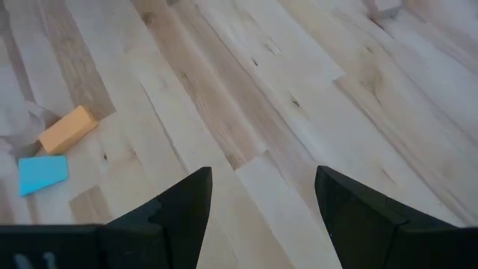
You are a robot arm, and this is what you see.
<question>From the camera's view, which side of the gripper, right or left, is the same side the orange block at pixel 77,123 is on?</question>
<answer>left</answer>
<question>Working up from the photo's lower edge, would the orange block at pixel 77,123 be met later than the light blue block at pixel 42,170?</question>
<answer>yes</answer>
